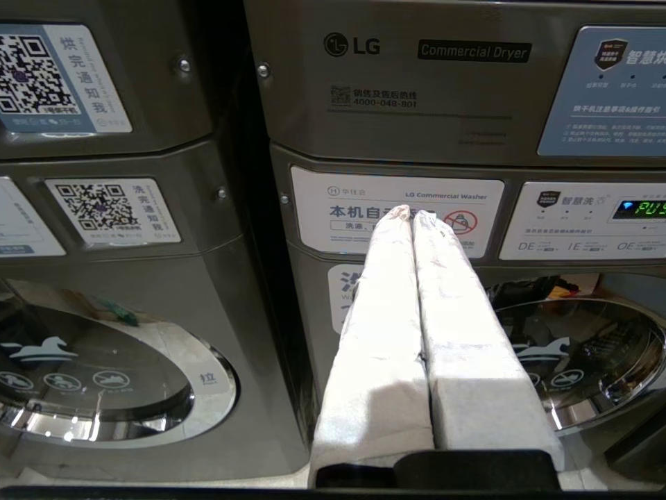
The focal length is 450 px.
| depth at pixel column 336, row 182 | 0.410 m |
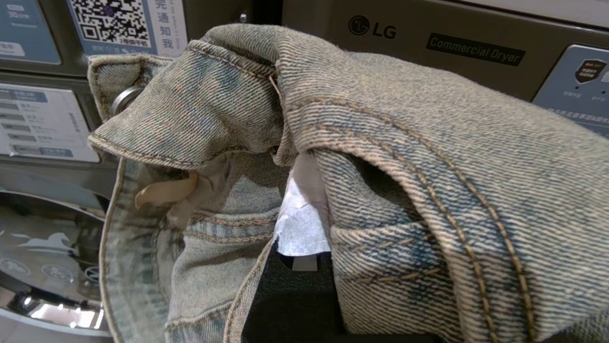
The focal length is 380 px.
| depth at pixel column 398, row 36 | 0.299 m |
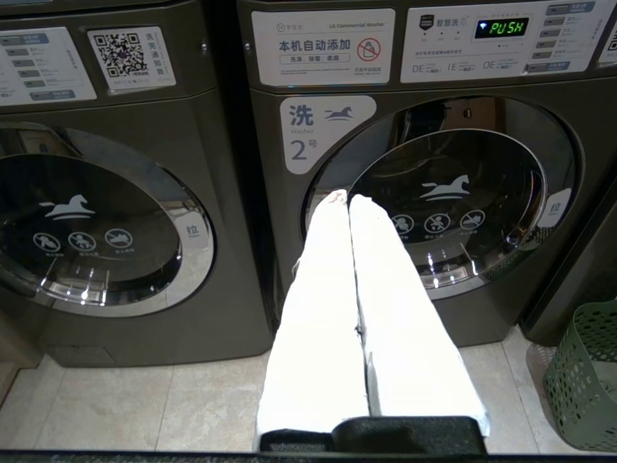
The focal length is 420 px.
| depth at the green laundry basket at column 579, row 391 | 0.959 m |
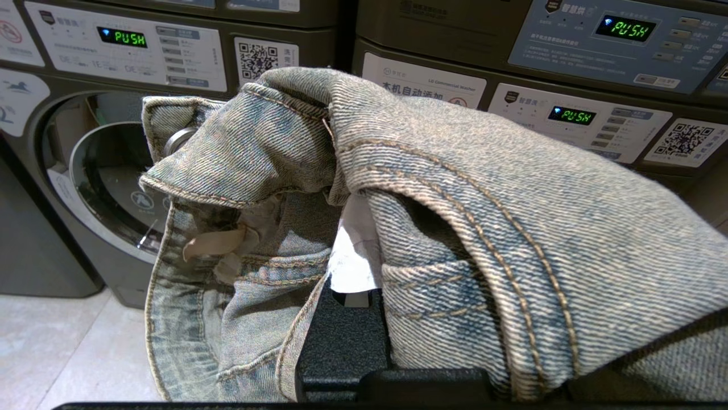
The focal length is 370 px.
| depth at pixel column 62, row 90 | 0.637 m |
